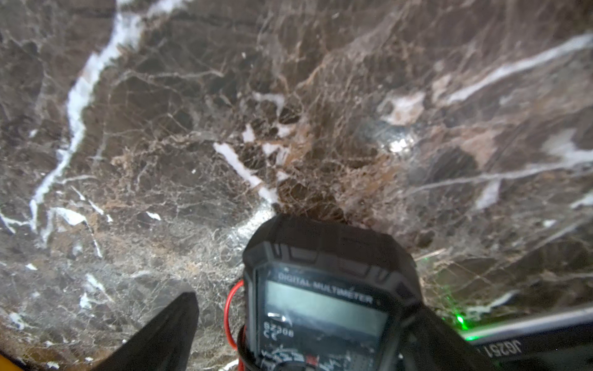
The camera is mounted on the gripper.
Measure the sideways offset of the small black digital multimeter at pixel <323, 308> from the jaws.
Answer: Right 0.011m.
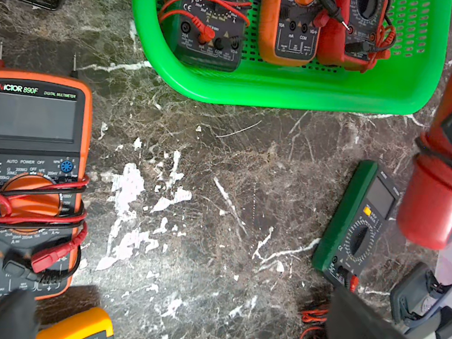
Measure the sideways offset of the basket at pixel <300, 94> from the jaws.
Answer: Right 0.104m.
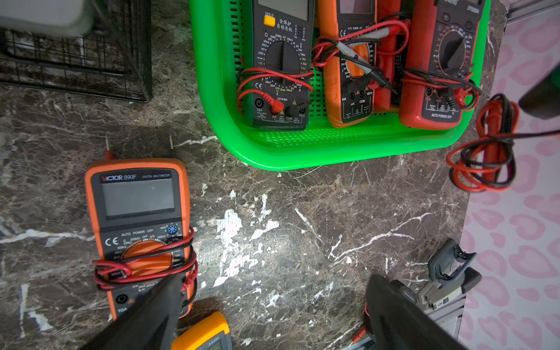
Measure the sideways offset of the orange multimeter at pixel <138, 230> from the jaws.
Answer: Left 0.129m.
